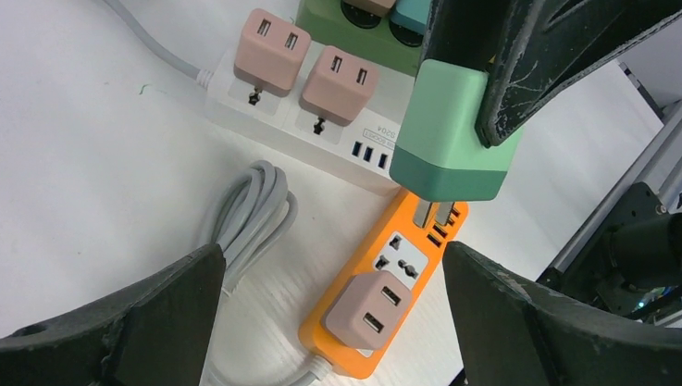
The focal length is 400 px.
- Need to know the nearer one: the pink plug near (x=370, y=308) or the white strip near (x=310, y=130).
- I'd say the pink plug.
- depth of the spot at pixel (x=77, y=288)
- That's 232 mm.
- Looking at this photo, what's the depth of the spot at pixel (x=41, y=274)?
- Roughly 228 mm from the viewpoint.
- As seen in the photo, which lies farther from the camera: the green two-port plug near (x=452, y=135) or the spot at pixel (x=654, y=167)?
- It would be the spot at pixel (x=654, y=167).
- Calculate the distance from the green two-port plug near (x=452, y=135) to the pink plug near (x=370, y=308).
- Roughly 118 mm.
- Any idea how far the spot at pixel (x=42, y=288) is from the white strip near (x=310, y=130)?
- About 190 mm.
